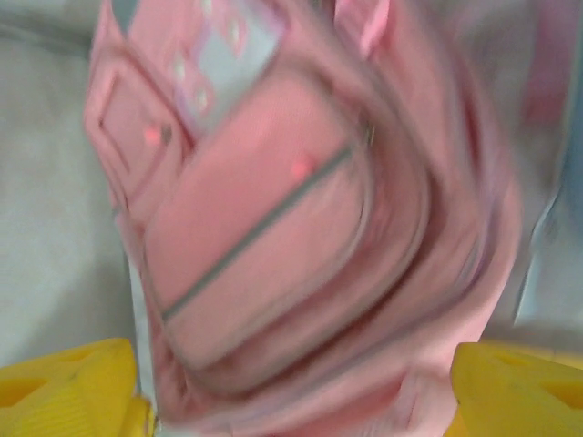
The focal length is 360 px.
**Tell me the distance between the camera and the spot at (368,324).
a. 95.6 cm
b. 43.6 cm
c. 19.9 cm**
c. 19.9 cm

**Which has the lower depth value, the spot at (177,174) or the spot at (460,313)?
a. the spot at (177,174)
b. the spot at (460,313)**
b. the spot at (460,313)

**What depth would a depth sensor at the camera report for the spot at (159,348)?
a. 31.1 cm
b. 58.2 cm**
a. 31.1 cm

**Looking at this photo, would you say the spot at (424,163) is nearer to the camera than the spot at (516,422)?
a. Yes
b. No**
b. No

**How far does the camera sit from the spot at (302,340)?
a. 9.0 cm
b. 21.5 cm
c. 13.9 cm**
b. 21.5 cm

